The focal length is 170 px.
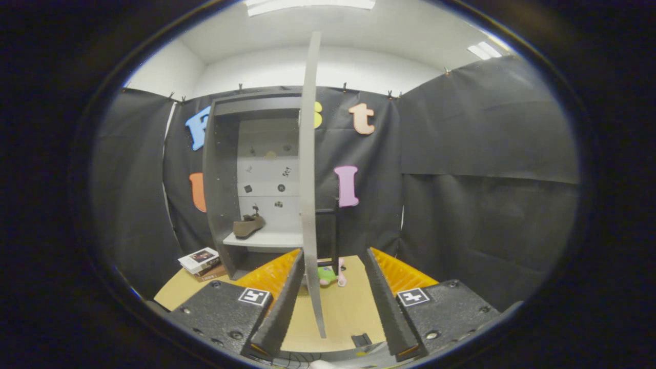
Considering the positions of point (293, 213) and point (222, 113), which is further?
point (293, 213)

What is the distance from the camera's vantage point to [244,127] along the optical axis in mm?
747

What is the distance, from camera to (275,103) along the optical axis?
1.649 ft

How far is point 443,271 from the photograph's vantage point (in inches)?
31.47

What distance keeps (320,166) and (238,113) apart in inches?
27.76

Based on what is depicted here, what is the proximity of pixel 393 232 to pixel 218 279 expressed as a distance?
134.3 centimetres

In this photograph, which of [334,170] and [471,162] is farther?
[334,170]

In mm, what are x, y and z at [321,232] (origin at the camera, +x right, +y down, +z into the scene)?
(-86, 348, 1200)

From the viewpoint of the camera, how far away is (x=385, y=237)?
1329mm

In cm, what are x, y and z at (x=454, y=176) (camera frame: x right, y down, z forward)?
(70.2, -9.7, 78.6)

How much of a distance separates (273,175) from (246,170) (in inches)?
5.92

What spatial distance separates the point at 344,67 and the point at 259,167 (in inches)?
49.95

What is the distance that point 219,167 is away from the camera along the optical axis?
565mm

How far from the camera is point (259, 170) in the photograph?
0.79 metres

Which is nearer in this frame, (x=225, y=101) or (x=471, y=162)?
(x=225, y=101)

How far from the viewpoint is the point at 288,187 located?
32.47 inches

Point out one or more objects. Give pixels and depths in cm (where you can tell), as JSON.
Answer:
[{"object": "black post", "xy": [335, 230]}, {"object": "light shelf", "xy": [266, 239], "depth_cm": 61.3}, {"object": "tan floor", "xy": [343, 307], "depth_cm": 53.9}, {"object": "cabinet door", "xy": [309, 174]}, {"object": "shoe cabinet", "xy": [220, 179], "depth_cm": 58.4}, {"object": "small green-and-pink toy", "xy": [330, 274]}]

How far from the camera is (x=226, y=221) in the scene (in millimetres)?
612
